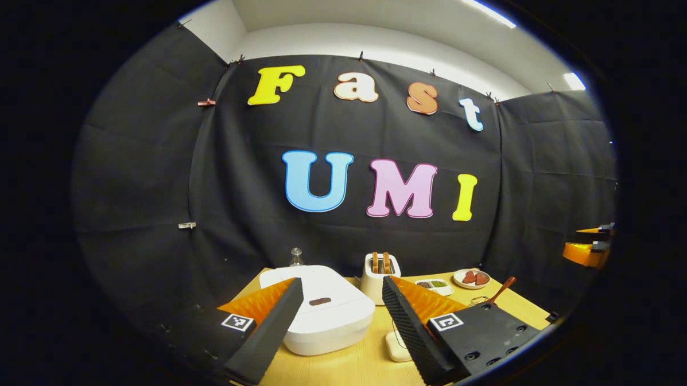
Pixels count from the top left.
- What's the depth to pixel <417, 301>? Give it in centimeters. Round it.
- 9 centimeters.
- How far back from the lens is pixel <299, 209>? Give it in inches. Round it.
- 32 inches.
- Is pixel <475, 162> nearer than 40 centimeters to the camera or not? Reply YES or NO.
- NO.
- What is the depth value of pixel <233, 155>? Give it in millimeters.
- 772 millimeters.
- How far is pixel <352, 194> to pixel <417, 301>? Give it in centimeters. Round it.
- 75 centimeters.
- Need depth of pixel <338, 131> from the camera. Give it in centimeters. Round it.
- 83 centimeters.
